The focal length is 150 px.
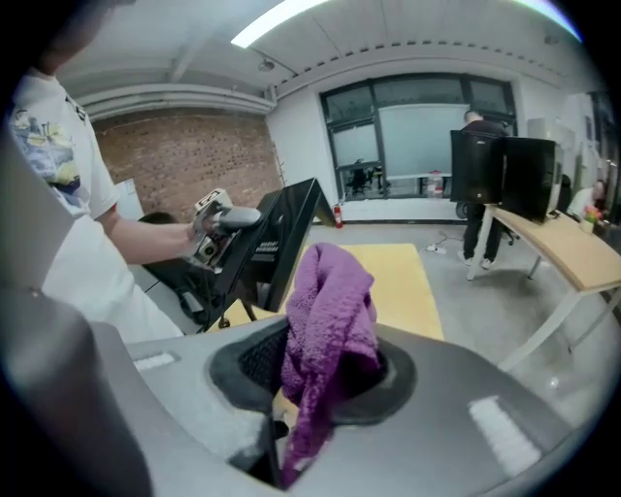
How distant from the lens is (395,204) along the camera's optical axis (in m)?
2.136

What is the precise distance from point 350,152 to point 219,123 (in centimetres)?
209.0

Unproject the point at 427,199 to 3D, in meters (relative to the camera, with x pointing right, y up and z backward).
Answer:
(1.744, 0.757, -1.921)

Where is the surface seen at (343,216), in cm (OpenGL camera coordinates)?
(50.4, 55.2, -256.9)

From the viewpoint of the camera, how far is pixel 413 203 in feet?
6.574

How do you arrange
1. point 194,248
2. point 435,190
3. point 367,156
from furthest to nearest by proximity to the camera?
point 367,156 > point 435,190 > point 194,248

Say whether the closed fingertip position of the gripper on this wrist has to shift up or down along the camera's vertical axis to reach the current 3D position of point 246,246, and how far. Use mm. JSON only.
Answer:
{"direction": "up", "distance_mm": 56}

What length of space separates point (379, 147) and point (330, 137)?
86.0cm

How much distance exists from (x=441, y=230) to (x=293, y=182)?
261.0cm

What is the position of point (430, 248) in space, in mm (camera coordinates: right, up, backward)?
(1313, -13, -1442)

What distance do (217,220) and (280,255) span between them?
158mm

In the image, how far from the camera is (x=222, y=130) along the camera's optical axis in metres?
1.525

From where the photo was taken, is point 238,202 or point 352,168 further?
point 352,168

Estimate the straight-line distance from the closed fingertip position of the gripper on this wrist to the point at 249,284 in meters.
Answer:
0.091

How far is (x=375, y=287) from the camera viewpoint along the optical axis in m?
0.400

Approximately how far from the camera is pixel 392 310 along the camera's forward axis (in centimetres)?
31.8

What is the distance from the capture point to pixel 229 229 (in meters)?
0.231

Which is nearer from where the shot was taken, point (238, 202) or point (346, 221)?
point (238, 202)

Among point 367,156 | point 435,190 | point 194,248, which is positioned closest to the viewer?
point 194,248

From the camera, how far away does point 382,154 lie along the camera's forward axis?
6.681 feet

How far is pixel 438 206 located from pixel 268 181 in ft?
9.335

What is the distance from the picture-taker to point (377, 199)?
237.6cm

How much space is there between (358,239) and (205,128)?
259.7 centimetres

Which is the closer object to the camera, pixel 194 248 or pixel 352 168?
pixel 194 248

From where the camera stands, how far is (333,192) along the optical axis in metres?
2.476

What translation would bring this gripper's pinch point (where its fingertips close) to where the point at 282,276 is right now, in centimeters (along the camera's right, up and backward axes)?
(-2.9, 2.2, -4.9)

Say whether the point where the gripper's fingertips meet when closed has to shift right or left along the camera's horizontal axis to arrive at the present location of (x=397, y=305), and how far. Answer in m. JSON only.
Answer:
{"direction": "right", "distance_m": 0.210}
